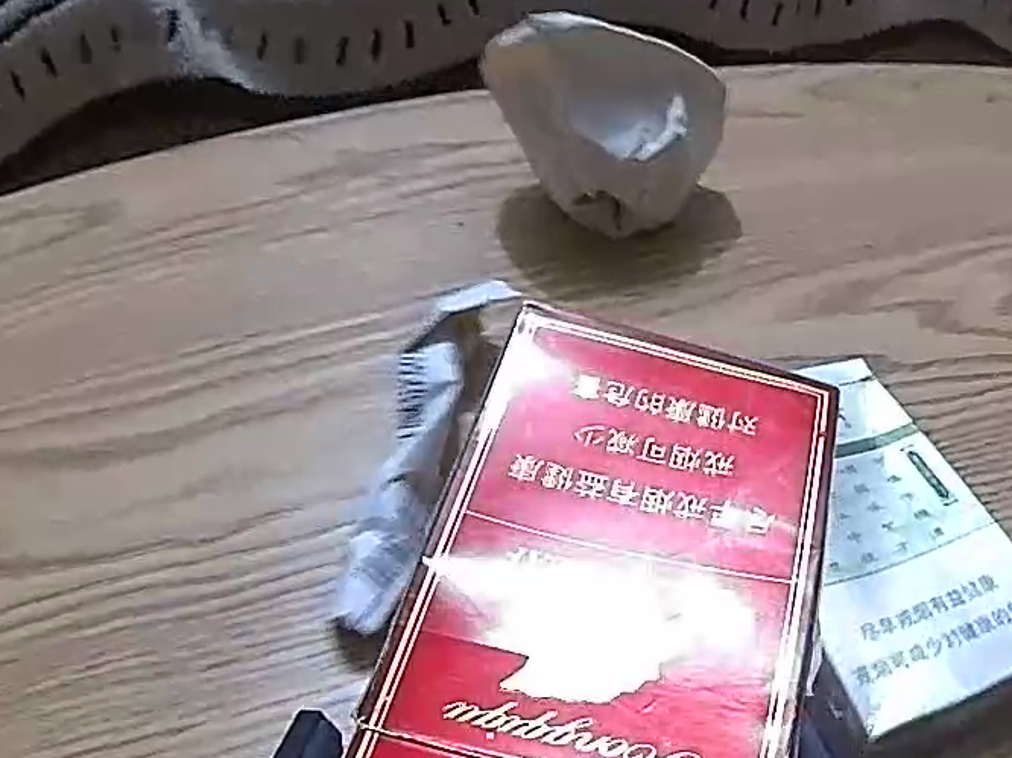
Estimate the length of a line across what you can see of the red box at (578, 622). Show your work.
True size ≈ 5.5 cm
Edges: (415, 580), (803, 681)
Size in pixels = √((803 − 415)² + (681 − 580)²) = 401 px
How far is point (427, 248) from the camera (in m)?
0.299
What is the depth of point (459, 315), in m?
0.241
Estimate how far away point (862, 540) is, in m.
0.198
